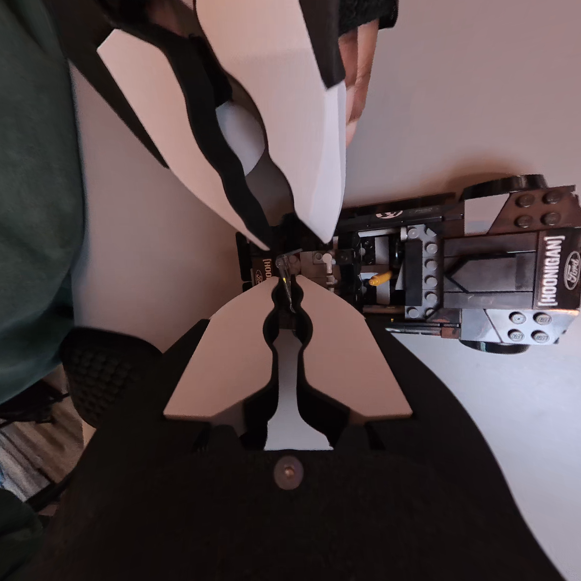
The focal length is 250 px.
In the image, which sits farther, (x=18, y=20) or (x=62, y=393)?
(x=62, y=393)

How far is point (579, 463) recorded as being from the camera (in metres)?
0.133

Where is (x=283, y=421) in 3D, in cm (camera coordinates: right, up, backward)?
(-0.6, -11.0, -21.0)

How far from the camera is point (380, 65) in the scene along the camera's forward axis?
0.451ft

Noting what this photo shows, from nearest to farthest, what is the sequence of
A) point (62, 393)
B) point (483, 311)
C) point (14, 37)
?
point (483, 311) → point (14, 37) → point (62, 393)

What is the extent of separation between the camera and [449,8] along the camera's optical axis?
0.122m

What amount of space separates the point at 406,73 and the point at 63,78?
0.296m

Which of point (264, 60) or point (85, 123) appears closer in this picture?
point (264, 60)

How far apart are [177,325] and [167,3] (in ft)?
0.697

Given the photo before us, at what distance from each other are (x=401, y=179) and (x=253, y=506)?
0.157 metres

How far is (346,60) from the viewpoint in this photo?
8.7 cm

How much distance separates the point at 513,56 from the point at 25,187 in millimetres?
351

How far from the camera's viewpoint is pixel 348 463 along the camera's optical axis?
0.050 m

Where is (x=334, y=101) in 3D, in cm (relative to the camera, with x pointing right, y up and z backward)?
(1.2, 5.4, -7.3)

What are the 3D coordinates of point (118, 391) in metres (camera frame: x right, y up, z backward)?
(-0.185, -0.110, -0.270)

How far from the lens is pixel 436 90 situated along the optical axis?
130 millimetres

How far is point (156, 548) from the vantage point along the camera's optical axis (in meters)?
0.040

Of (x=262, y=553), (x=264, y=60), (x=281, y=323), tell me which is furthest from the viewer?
(x=281, y=323)

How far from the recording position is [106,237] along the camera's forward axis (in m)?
0.260

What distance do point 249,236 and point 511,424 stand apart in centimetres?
17.8

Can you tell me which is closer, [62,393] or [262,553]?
[262,553]

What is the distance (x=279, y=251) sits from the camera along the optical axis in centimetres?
14.8
